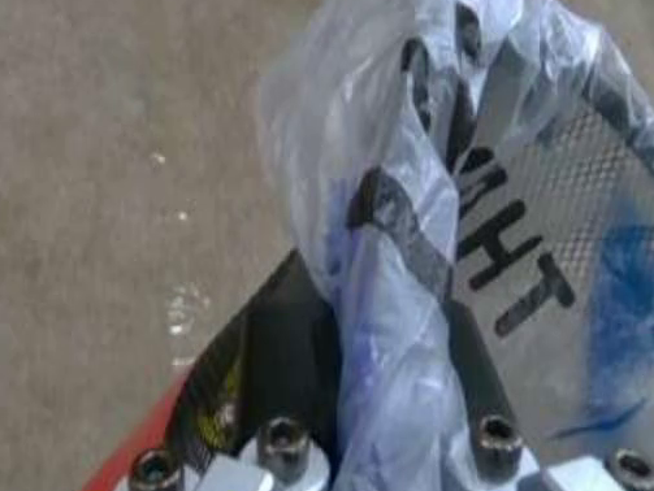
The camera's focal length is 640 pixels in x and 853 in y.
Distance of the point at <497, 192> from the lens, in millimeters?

195 millimeters

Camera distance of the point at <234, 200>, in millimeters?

666 millimeters

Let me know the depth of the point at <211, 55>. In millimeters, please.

779 millimeters

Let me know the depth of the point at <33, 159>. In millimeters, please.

586 millimeters

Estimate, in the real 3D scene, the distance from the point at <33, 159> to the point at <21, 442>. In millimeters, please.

226 millimeters

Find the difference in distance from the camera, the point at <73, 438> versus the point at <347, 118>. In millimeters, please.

333 millimeters

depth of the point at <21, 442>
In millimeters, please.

447 millimeters

